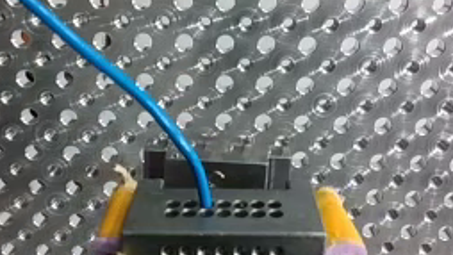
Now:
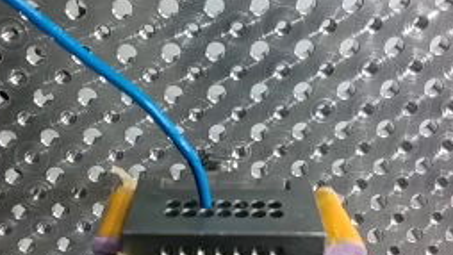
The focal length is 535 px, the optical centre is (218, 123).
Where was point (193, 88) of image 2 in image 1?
[203, 77]
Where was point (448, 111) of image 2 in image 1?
[443, 111]
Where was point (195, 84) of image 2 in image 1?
[204, 74]
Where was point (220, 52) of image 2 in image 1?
[229, 45]
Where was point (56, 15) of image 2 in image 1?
[81, 3]
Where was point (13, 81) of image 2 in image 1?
[38, 62]
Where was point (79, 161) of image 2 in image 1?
[94, 141]
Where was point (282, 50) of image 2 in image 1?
[287, 45]
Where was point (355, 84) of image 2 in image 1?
[355, 81]
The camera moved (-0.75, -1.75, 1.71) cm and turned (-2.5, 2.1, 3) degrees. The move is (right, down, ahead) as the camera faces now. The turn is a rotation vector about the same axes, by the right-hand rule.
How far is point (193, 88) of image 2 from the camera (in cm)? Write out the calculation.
Same point in image 1: (203, 77)
Lens distortion: small
Corrected for the turn = (203, 77) rotated by (2.5, -2.1, -3) degrees = (180, 55)
Parallax in y = 55 − 88 = -33 px
Pixels from centre = 55 − 123 = -68 px
Depth = (focal length × move down − pixels from centre × move ahead) / parallax = (535 × (-1.75) − (-68) × 1.71) / (-33) = (-936.25 − (-116.28)) / (-33) = -819.97 / (-33) = 24.8 cm
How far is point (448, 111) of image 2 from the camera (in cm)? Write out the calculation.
Same point in image 1: (443, 111)
Lens distortion: small
Corrected for the turn = (443, 111) rotated by (2.5, -2.1, -3) degrees = (419, 77)
Parallax in y = 77 − 111 = -34 px
Pixels from centre = 77 − 123 = -46 px
Depth = (focal length × move down − pixels from centre × move ahead) / parallax = (535 × (-1.75) − (-46) × 1.71) / (-34) = (-936.25 − (-78.66)) / (-34) = -857.59 / (-34) = 25.2 cm
